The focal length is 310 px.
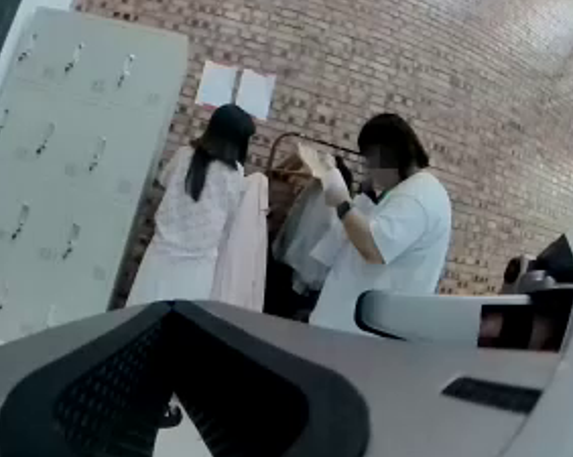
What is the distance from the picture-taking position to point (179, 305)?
10.3cm

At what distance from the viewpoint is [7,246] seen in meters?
1.149

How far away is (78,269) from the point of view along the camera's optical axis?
50.74 inches

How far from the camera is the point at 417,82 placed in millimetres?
2221

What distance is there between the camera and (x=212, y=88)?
1.749 m

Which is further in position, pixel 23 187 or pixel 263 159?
pixel 263 159

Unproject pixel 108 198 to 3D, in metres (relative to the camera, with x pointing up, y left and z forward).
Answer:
(0.115, 0.825, 1.280)

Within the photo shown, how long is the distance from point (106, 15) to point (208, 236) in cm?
163.4

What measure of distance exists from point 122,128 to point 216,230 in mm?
675

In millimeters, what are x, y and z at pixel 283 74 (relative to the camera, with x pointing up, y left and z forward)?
(996, -26, 1880)

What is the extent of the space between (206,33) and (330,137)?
107.9 centimetres

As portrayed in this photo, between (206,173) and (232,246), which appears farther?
(232,246)

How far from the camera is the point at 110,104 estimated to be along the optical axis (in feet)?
3.966

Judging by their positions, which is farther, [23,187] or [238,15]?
[238,15]

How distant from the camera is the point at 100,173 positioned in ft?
4.096

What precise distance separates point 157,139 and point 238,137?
395 mm

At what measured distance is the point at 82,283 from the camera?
1307 millimetres

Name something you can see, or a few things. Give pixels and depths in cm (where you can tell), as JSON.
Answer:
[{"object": "grey locker bank", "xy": [68, 165], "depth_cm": 118.9}, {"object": "pale shirt", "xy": [403, 230]}]
